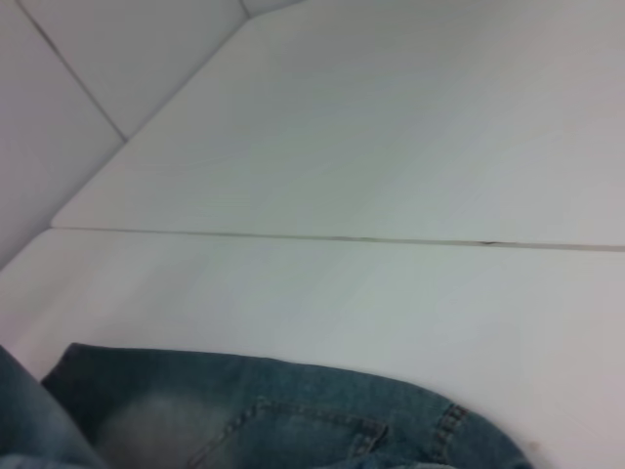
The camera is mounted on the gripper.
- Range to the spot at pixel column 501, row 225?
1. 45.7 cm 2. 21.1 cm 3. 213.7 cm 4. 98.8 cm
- 1. 45.7 cm
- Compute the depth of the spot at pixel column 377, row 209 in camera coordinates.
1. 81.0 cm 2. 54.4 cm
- 2. 54.4 cm
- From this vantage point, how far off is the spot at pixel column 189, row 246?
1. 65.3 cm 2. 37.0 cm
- 1. 65.3 cm
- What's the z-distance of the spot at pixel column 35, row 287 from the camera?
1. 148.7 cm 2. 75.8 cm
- 2. 75.8 cm
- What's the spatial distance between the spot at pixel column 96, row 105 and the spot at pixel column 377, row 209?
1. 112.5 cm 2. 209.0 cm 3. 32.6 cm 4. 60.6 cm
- 4. 60.6 cm
